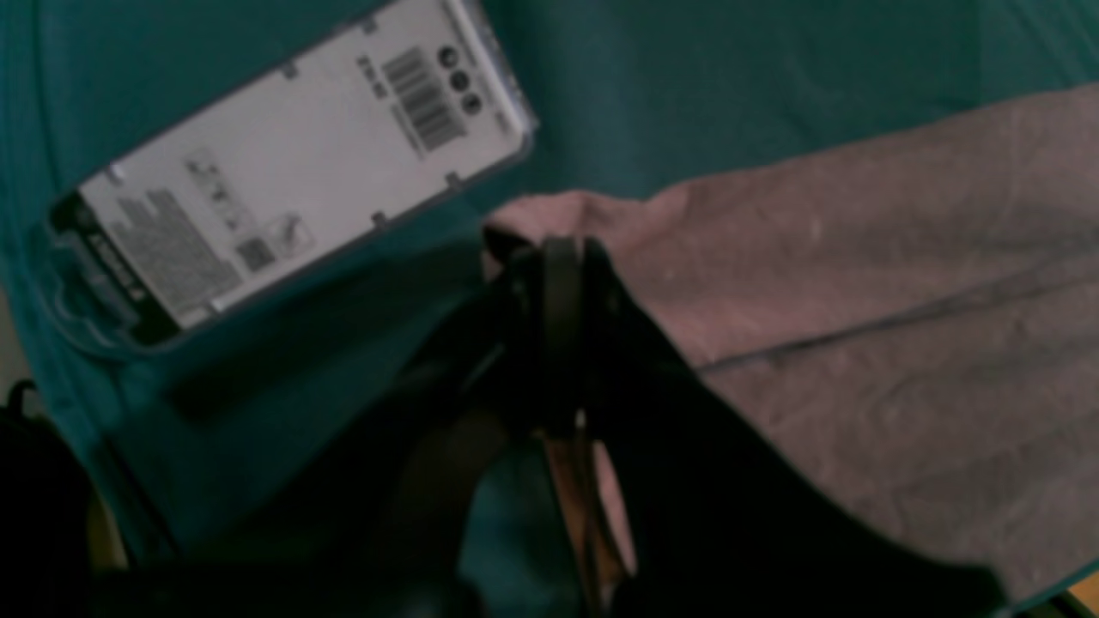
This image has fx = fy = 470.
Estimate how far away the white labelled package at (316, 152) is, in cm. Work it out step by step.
Actual span ≈ 12.4 cm
Endpoints: (81, 276), (503, 55)
Span in pixels = sqrt((503 - 81)^2 + (276 - 55)^2) = 476 px
Depth = focal length * actual span / span in pixels = 470 * 12.4 / 476 = 12.2 cm
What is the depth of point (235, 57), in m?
0.127
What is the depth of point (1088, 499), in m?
0.186
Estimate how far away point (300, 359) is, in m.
0.144
